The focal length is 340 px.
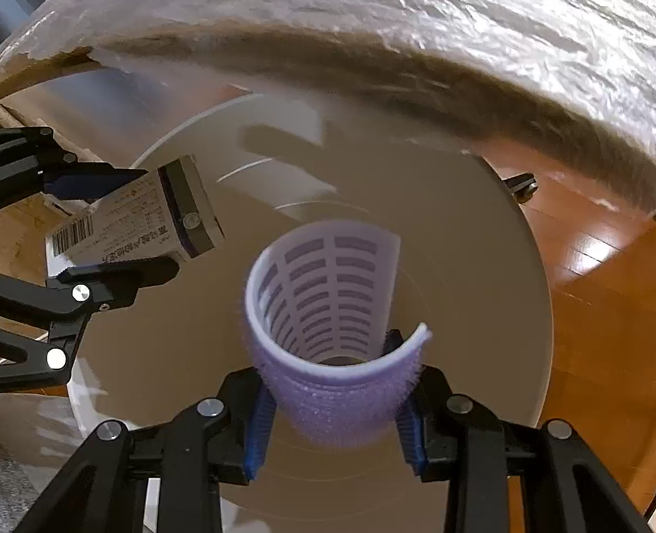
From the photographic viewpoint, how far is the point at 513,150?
0.055 meters

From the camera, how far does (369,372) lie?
0.066 meters

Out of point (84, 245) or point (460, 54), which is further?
point (84, 245)

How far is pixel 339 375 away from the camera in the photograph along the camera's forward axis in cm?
6.6

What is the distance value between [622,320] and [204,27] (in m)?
1.222

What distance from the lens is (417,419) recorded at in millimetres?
75

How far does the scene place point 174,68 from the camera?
7.5cm

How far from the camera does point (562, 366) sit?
808 mm

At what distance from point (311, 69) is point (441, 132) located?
1.16 inches

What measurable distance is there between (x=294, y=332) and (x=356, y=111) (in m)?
0.070

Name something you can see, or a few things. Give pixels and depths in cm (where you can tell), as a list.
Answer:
- medicine box (129, 226): 12.2 cm
- hair roller (334, 376): 6.6 cm
- film-covered table (462, 26)
- bin (462, 276)

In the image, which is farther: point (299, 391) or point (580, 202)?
point (580, 202)

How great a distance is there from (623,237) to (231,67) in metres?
1.286

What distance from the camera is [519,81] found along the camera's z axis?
0.150ft

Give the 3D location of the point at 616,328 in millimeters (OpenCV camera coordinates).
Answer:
(905, 201, 778)

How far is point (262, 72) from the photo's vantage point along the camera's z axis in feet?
0.220

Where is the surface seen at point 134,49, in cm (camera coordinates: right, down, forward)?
(-5.8, -6.4, 7.4)

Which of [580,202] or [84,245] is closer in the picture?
[84,245]
